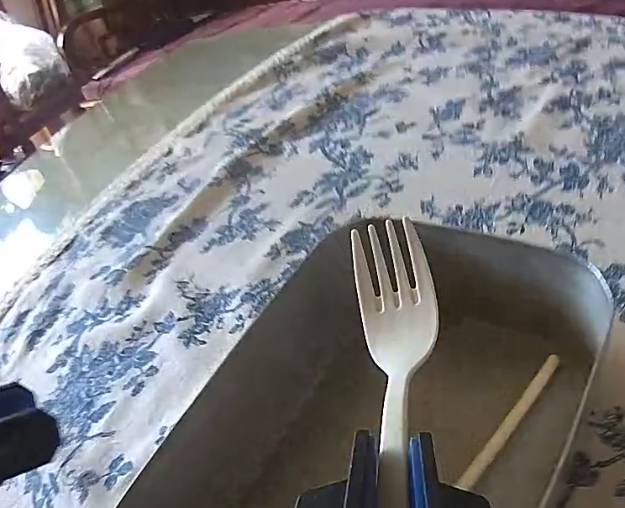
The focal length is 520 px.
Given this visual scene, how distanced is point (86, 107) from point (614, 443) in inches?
70.05

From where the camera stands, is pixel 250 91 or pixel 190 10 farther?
pixel 190 10

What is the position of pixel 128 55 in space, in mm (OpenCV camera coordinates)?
(-616, -659, 1546)

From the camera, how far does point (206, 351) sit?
273mm

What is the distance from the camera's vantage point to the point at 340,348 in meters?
0.238

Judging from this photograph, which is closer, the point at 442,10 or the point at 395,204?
the point at 395,204

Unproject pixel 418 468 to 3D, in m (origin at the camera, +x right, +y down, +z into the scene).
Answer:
(0.022, 0.045, 0.100)

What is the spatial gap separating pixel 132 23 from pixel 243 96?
137.1 cm

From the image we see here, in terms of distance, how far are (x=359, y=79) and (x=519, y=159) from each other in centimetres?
22.6

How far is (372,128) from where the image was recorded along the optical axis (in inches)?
15.84

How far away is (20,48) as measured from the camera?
62.70 inches

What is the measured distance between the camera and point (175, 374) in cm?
26.8

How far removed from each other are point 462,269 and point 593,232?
9.9 cm

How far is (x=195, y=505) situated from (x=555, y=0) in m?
1.108

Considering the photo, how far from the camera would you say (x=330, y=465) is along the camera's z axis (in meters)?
0.198

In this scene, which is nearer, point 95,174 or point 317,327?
point 317,327

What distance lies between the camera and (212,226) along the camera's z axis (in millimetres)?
368

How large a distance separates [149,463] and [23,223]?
1.539ft

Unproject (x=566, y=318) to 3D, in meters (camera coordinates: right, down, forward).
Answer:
(0.098, 0.024, 0.182)

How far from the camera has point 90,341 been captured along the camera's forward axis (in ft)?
1.032

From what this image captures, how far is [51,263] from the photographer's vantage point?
0.422 metres

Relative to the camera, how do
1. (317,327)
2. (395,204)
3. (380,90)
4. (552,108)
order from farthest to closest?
(380,90) → (552,108) → (395,204) → (317,327)

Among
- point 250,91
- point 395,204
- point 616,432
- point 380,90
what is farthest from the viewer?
point 250,91
